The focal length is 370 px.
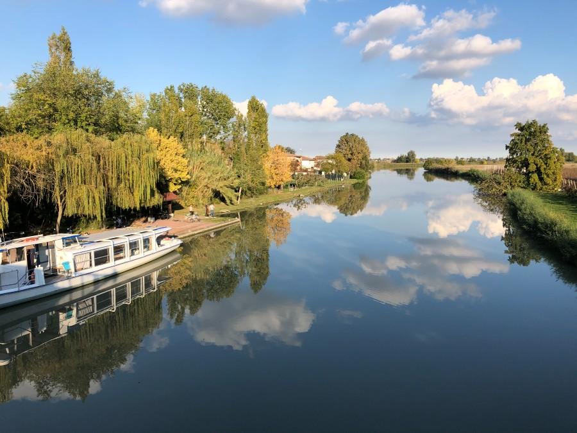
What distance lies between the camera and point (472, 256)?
24.0 meters

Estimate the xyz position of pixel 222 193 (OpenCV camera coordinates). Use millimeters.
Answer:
(-8401, -2922, 47219)

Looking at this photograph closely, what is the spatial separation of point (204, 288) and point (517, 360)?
13.6 metres

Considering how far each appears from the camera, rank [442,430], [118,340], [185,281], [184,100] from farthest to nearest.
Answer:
[184,100], [185,281], [118,340], [442,430]

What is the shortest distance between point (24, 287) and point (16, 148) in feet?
33.9

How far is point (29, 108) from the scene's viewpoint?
97.2ft

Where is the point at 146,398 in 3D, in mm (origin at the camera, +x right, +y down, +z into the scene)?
(-3807, 4882, 10000)

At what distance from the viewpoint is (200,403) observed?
31.8 feet

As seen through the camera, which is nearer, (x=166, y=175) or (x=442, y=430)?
(x=442, y=430)

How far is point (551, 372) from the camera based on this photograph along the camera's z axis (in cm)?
1096

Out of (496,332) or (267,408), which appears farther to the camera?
(496,332)

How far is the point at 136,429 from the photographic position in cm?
879

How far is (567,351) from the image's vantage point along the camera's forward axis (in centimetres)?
1211

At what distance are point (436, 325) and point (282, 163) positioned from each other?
50.6 metres

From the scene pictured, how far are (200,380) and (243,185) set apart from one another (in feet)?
139

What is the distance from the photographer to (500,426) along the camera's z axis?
28.8 ft

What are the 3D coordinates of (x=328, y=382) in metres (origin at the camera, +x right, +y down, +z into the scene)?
(1.14, 4.71, 10.57)

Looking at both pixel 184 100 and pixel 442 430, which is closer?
pixel 442 430

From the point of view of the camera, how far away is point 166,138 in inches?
1575

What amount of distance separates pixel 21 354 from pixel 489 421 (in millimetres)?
14196

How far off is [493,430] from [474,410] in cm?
70

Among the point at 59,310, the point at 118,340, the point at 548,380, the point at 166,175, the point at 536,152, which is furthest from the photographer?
the point at 536,152

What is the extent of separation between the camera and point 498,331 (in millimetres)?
13680
